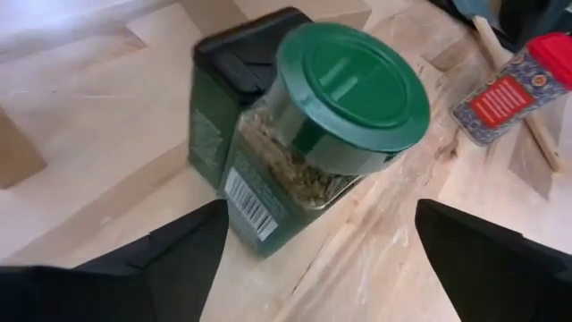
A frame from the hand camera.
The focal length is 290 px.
- In the photo, is the green round jar right or left of the small wood block near (22, 162)?
= right
- To place the small wood block near (22, 162) at the green round jar, would a person move it down or up in the picture?
= up
- Picture the gripper moving 0.01m forward the way it points: would its fingertips end up past the small wood block near (22, 162)?
= no
- Quick one: is the green round jar closer to the lens than the small wood block near (22, 162), or farther?
= closer
